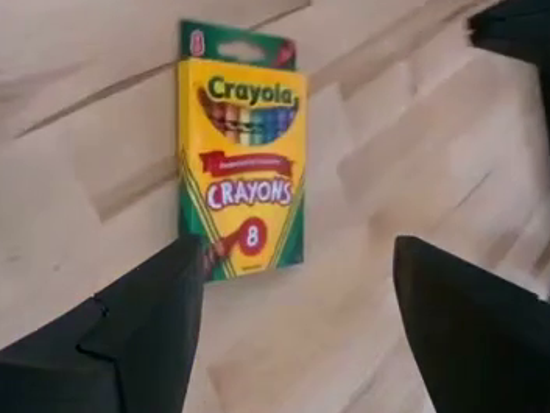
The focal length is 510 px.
Operator: Along whichever side is longest, how long is the mid-table crayon box?
Robot: roughly 11.4cm
Operator: Where along the depth axis is the mid-table crayon box, counting from the camera?
Robot: roughly 22.8cm
